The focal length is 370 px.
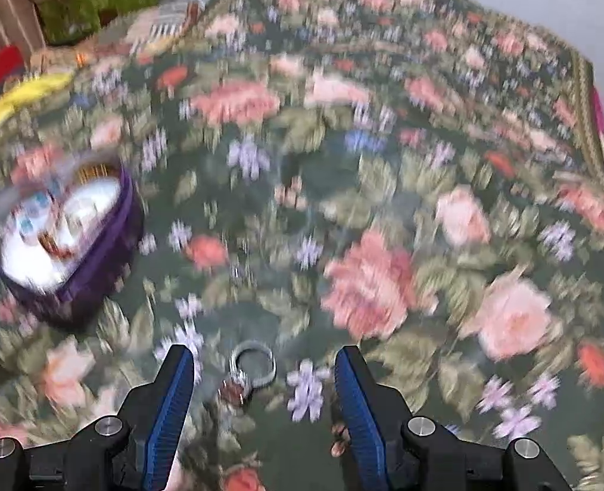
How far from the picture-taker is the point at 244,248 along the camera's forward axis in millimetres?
195

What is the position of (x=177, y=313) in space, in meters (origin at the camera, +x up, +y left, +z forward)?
(-0.033, 0.061, 0.171)

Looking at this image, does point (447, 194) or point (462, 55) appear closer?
point (447, 194)

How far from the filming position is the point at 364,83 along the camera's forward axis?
10.96 inches

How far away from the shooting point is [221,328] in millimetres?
168

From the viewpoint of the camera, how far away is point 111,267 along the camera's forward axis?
17.4 centimetres

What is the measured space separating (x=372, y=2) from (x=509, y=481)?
0.724 m

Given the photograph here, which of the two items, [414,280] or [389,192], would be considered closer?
[414,280]

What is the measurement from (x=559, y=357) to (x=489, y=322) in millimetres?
36

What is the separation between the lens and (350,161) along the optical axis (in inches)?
8.29

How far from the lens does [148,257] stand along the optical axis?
191 millimetres

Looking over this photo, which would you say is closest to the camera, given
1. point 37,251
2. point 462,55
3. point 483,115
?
point 37,251

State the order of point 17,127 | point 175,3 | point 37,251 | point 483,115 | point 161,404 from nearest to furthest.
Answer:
point 161,404 → point 37,251 → point 17,127 → point 483,115 → point 175,3

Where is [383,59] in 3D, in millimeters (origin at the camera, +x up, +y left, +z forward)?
(205, -95, 366)

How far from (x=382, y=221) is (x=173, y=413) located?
0.147m

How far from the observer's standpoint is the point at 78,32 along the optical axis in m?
1.193

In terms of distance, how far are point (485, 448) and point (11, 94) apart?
0.632 metres

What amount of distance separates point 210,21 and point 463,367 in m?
0.592

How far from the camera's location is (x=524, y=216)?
18.5 cm

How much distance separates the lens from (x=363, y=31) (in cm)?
50.3

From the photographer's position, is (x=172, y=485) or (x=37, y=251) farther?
(x=37, y=251)

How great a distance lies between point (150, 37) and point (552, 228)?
41.17 inches

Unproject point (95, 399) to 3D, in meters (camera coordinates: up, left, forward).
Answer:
(-0.070, 0.093, 0.138)
